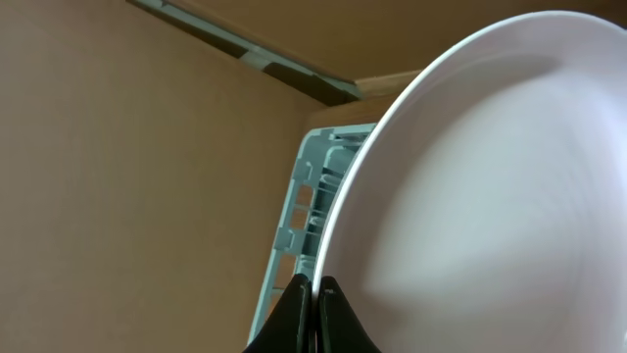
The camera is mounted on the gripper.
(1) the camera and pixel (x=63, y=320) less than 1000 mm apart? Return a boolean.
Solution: True
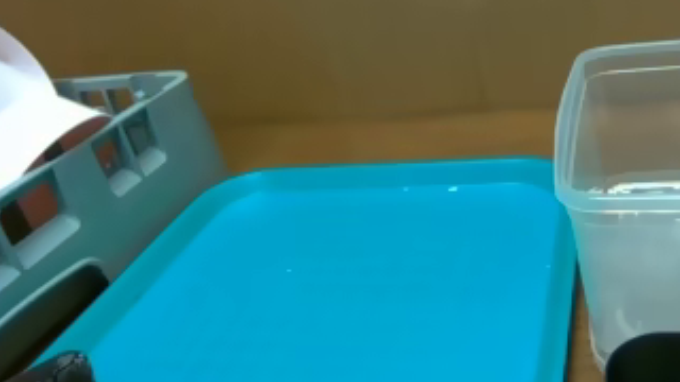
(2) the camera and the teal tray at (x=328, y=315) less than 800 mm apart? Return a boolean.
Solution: True
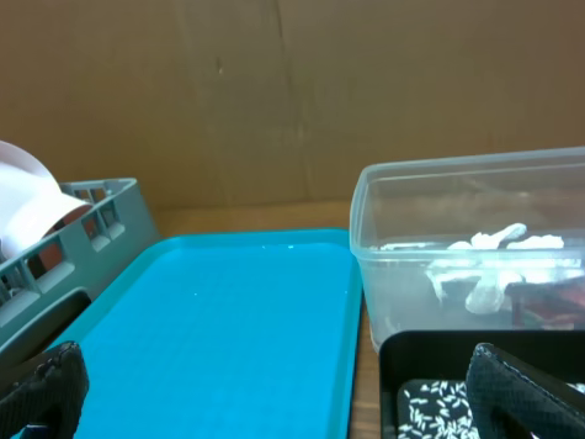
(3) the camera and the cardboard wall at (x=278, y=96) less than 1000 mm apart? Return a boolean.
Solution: True
